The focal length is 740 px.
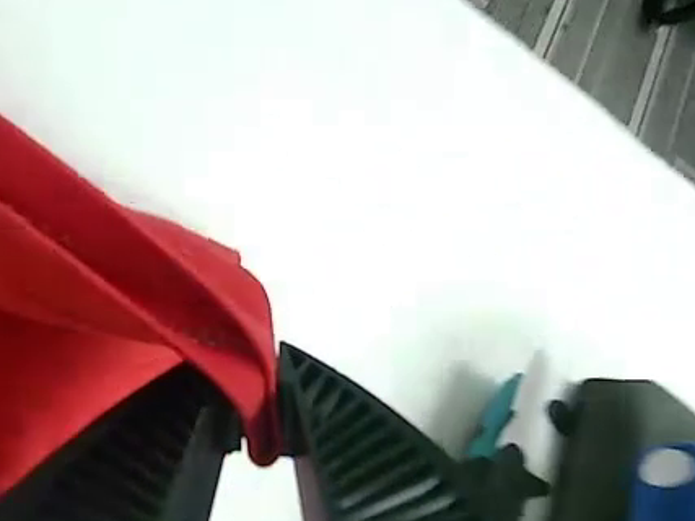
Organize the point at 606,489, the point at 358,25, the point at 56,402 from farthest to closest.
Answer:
the point at 358,25
the point at 606,489
the point at 56,402

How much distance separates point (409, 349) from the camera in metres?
0.233

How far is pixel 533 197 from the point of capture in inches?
10.62

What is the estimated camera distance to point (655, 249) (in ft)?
0.957

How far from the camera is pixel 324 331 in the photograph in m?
0.220

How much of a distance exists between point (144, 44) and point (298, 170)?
0.060 metres

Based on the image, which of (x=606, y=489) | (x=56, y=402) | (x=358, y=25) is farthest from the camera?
(x=358, y=25)

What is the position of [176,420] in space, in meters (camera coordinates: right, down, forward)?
(-0.025, 0.024, 0.108)

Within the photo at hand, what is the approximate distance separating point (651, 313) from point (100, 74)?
0.210m

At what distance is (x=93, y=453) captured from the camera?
0.323 ft

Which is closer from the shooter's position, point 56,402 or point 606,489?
point 56,402

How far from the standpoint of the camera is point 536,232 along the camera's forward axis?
267 mm

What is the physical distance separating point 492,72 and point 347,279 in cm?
10.2

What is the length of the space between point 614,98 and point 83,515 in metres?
1.378

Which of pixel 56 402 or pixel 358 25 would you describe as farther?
pixel 358 25

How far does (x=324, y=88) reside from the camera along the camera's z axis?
0.789 ft

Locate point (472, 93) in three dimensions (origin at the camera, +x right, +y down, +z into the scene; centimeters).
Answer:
(4.4, -6.0, 26.9)

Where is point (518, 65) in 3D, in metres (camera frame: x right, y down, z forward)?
(0.063, -0.073, 0.282)

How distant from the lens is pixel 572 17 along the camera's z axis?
1.329 meters

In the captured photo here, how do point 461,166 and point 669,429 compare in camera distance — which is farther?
point 461,166

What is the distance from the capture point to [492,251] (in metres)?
0.256

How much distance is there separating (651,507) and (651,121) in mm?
1297

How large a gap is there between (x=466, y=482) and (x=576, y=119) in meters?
0.219
